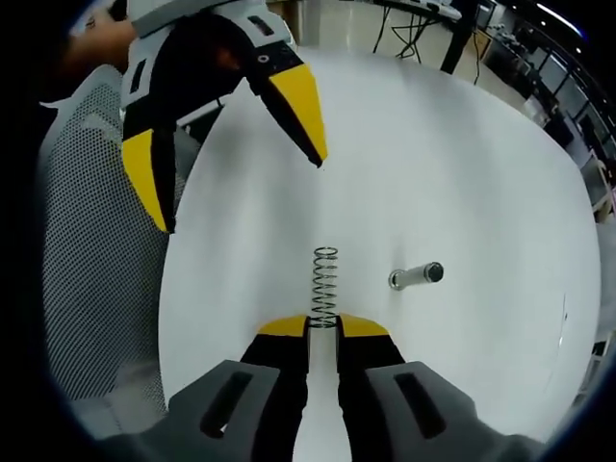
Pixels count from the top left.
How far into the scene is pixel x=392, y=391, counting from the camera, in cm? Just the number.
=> 4.3
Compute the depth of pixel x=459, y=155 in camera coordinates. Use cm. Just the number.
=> 19.0
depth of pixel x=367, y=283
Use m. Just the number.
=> 0.148
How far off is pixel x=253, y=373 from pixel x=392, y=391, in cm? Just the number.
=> 4.4
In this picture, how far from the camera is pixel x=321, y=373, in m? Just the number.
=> 0.126
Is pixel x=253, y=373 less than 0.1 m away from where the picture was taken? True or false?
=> true
